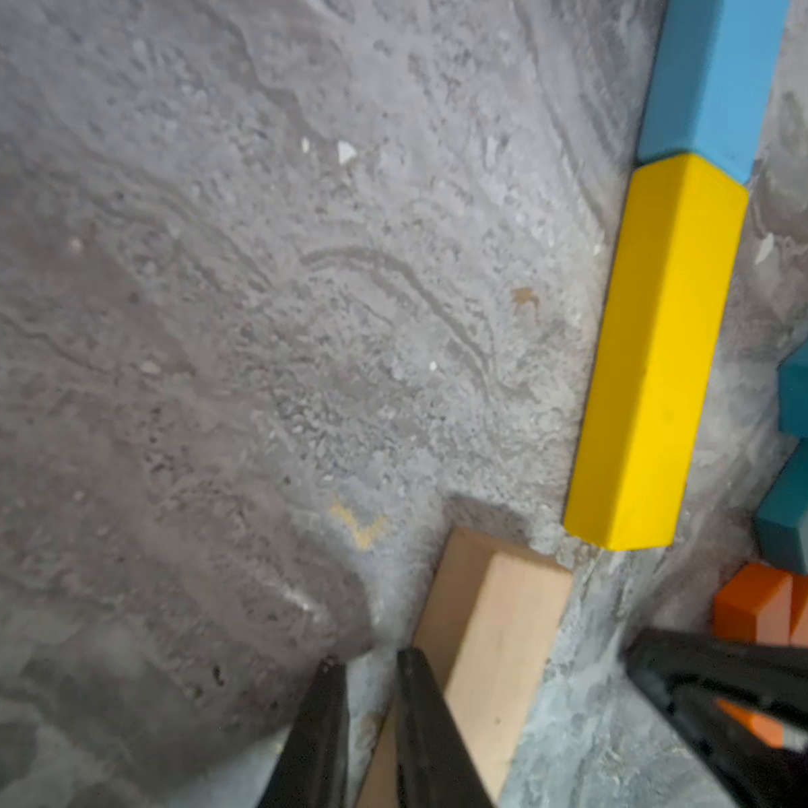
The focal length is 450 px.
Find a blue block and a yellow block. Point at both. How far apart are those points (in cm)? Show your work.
Blue block: pixel (722, 38), depth ≈ 10.1 cm
Yellow block: pixel (686, 206), depth ≈ 10.4 cm
Gap across the image ≈ 3.5 cm
Depth gap = 10.4 - 10.1 = 0.3 cm
Distance = sqrt(gap across the image^2 + depth gap^2) = sqrt(3.5^2 + 0.3^2) = 3.5 cm
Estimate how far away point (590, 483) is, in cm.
11.6
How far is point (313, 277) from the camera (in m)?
0.080
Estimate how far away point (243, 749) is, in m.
0.088
